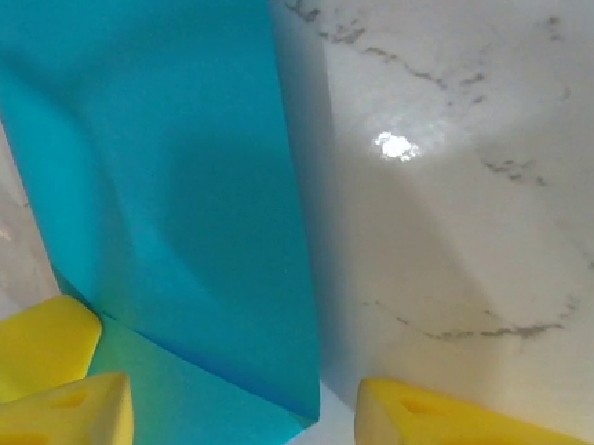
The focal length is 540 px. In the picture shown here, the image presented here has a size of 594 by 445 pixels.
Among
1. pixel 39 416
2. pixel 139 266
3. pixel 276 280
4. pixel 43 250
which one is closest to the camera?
pixel 39 416

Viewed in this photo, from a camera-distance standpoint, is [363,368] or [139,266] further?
[139,266]

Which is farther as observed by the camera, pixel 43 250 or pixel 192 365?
pixel 43 250

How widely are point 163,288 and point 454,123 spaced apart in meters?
0.07

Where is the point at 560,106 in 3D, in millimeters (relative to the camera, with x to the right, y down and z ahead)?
(30, -13, 64)

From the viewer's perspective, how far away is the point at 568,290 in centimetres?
7.1

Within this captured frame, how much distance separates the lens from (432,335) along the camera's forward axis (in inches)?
3.35

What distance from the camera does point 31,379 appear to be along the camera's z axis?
0.12 meters

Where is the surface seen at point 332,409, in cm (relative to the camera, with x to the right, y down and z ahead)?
(0.6, 3.5, 10.4)

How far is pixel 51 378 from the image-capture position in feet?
0.41

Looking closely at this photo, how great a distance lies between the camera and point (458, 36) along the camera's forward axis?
0.220ft

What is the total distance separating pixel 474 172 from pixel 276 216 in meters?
0.03

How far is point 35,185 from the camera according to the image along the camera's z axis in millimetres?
138

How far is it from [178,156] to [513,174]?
5.8 centimetres

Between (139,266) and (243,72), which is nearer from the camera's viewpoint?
(243,72)

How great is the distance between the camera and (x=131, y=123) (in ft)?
0.34

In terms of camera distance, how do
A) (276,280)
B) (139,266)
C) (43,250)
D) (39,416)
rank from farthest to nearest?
(43,250) → (139,266) → (276,280) → (39,416)

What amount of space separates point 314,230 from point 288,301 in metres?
0.01

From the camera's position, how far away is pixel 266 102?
8.4 cm

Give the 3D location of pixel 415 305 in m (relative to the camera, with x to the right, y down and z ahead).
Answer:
(0.018, 0.012, 0.085)

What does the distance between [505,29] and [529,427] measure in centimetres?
5.2

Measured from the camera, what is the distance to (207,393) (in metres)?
0.12
